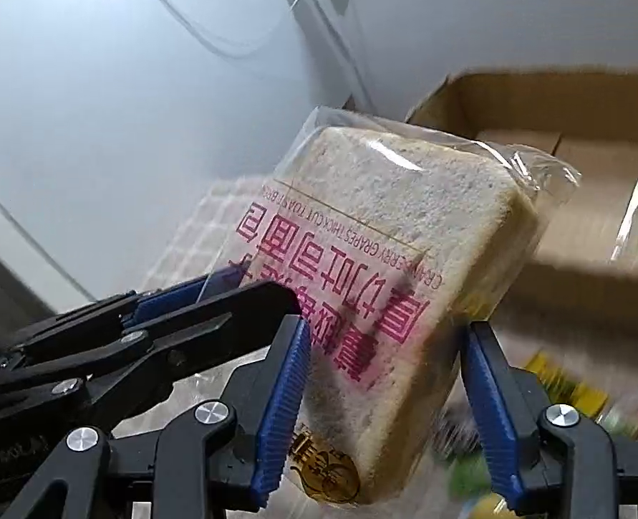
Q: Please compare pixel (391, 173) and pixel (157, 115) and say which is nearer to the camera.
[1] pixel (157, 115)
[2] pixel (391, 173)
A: [2]
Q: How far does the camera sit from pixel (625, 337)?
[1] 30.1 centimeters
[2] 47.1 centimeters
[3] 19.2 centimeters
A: [3]
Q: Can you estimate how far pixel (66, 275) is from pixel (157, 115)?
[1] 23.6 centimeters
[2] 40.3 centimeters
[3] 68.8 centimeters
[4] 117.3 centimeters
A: [1]
